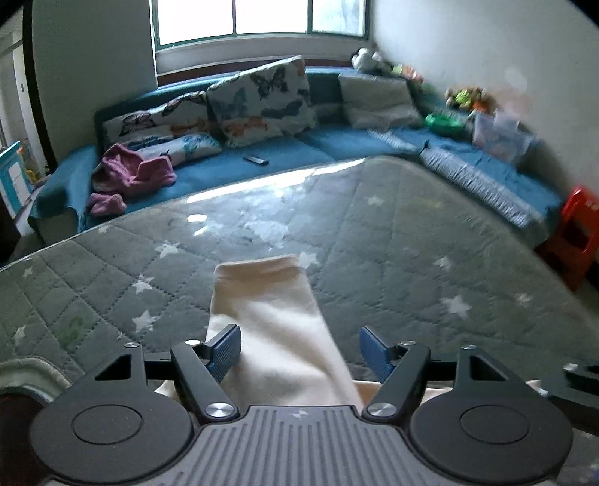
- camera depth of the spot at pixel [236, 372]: 14.8 cm
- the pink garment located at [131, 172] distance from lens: 101.3 cm
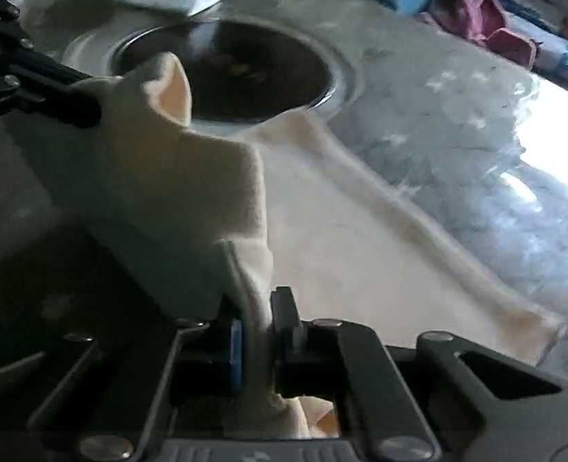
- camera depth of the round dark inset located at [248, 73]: 52.7 cm
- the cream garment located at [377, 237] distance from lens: 36.4 cm
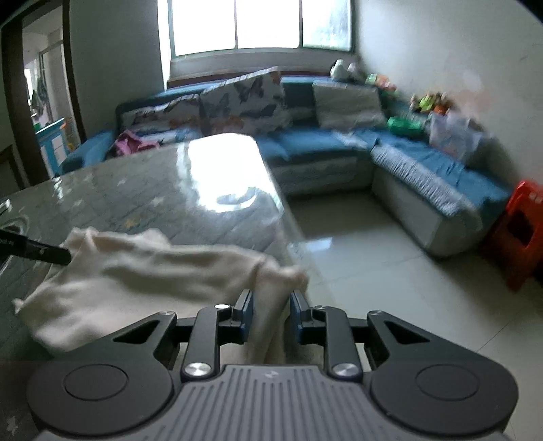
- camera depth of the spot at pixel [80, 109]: 140.5 cm
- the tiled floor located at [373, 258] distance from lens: 118.2 cm
